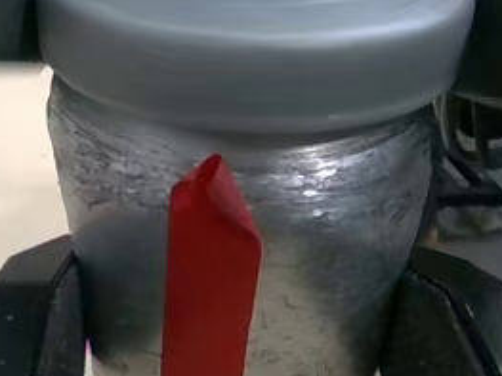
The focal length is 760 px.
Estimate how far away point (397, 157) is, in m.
0.076
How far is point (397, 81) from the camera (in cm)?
6.9
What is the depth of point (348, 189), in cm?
7.4
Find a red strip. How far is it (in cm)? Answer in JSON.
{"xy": [210, 231], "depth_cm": 7.3}
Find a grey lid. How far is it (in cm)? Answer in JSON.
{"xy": [199, 16], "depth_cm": 6.8}
